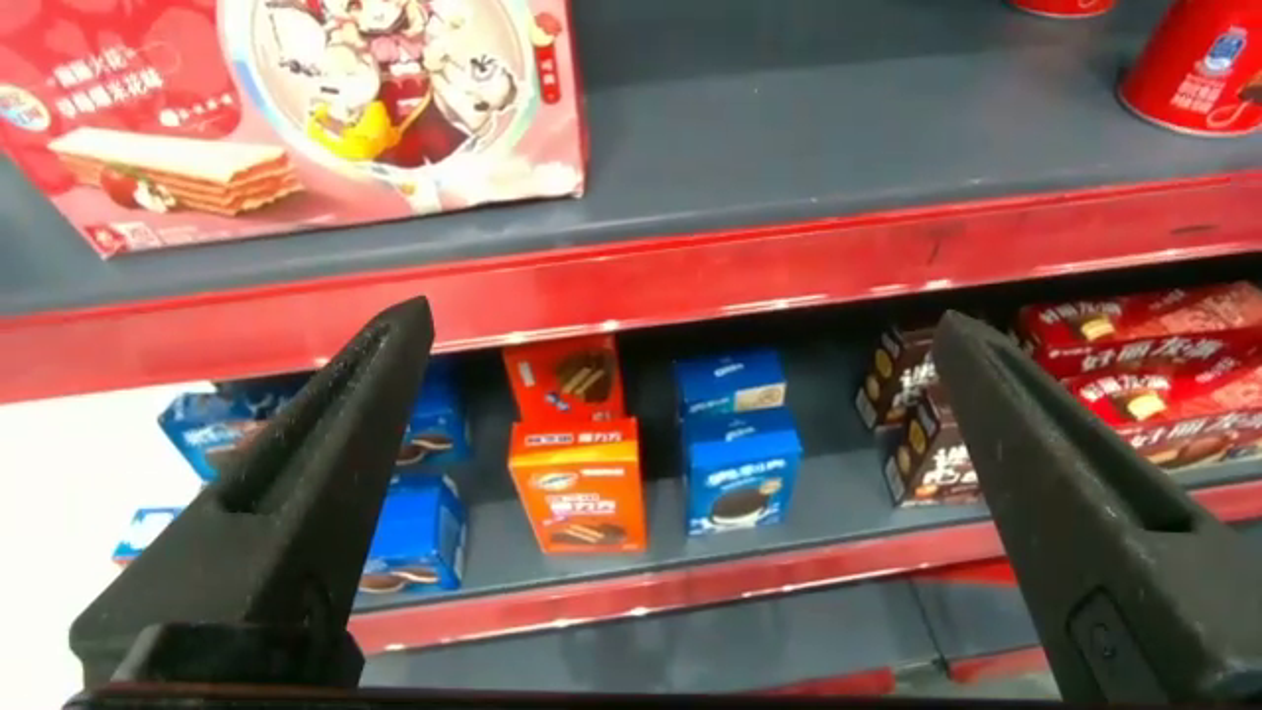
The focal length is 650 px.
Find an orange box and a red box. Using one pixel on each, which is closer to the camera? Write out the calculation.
Orange box: pixel (572, 460), depth: about 48.1 cm
Red box: pixel (229, 119), depth: about 23.9 cm
Comparison: 23.9 < 48.1
Closer to the camera: red box
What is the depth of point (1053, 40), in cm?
38.7
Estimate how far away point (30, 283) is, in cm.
26.9
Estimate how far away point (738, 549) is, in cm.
60.1
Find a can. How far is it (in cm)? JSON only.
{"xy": [1190, 87], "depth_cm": 30.6}
